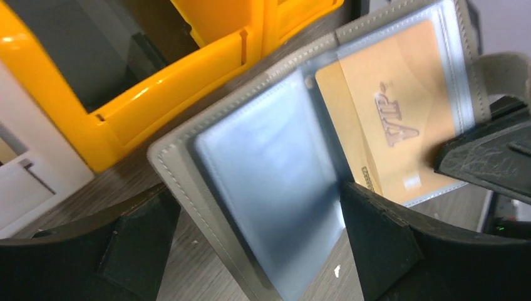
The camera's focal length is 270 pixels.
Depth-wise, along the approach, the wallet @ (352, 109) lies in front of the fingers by 1.1cm.
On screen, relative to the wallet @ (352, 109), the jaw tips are lower.
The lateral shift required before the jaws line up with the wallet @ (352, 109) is 4.3cm to the right.
